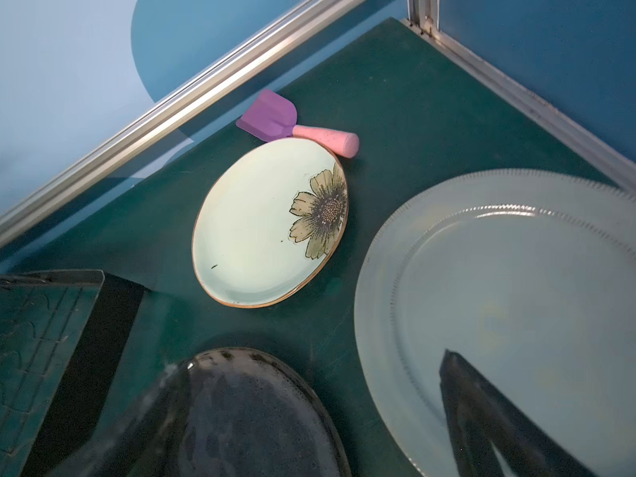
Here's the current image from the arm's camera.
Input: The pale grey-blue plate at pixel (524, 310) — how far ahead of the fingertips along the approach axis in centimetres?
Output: 8.1 cm
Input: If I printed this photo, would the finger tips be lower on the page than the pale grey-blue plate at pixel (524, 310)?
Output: Yes
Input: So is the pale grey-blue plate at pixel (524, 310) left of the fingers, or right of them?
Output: Right
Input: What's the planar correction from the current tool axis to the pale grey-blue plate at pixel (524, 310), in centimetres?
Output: 15.7 cm right and 5.5 cm down
